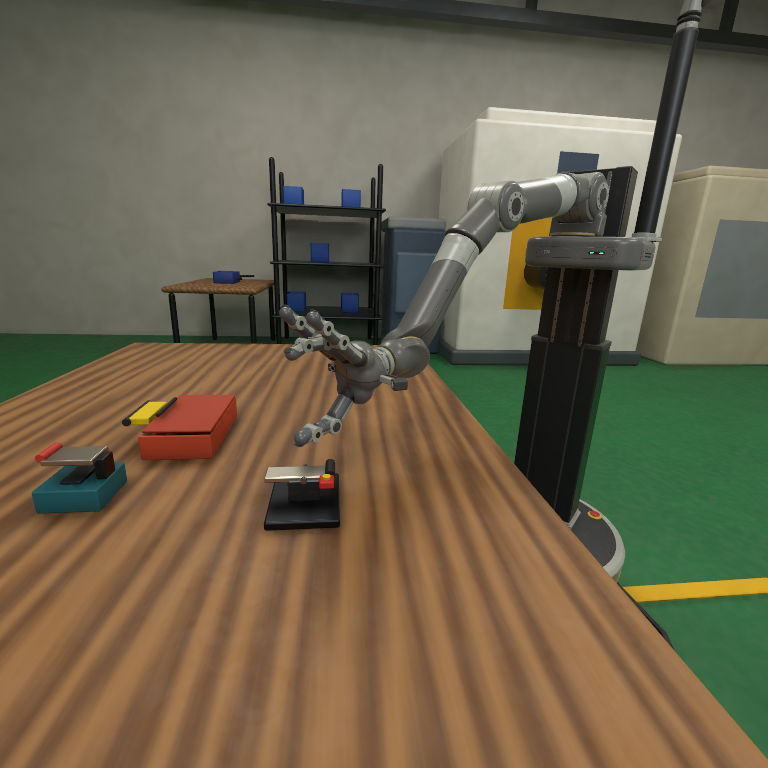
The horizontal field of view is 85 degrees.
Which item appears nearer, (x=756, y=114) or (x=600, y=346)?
(x=600, y=346)

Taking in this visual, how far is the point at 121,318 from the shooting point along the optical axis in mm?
5608

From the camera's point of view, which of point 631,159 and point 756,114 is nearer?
point 631,159

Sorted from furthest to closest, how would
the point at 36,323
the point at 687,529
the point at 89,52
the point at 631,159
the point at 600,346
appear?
1. the point at 36,323
2. the point at 89,52
3. the point at 631,159
4. the point at 687,529
5. the point at 600,346

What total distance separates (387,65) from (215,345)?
5073 millimetres

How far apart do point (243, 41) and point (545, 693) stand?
6441 millimetres

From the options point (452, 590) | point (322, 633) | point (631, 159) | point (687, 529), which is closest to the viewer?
point (322, 633)

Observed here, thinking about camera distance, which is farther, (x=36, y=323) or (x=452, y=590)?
(x=36, y=323)

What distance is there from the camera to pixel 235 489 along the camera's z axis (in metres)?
0.704

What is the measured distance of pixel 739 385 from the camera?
14.160 ft

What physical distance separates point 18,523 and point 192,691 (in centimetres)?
42.1

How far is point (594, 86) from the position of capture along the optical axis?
5.433m

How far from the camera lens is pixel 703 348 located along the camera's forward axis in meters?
5.019

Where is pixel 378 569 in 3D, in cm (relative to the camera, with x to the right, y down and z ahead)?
(-0.7, 23.9, 53.7)

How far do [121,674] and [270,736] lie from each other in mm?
161

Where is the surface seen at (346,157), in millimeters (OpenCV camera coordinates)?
(-480, -2902, 5344)

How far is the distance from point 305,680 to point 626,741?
0.284m

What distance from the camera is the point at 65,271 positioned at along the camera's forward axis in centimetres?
536.1

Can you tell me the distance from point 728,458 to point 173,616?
3.289 m

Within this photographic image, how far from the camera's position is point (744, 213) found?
4.577 m

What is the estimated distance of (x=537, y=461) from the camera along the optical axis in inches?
59.11

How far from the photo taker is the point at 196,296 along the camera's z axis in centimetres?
563.5

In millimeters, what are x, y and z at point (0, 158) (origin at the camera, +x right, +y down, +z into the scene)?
(-4527, -2662, 4924)
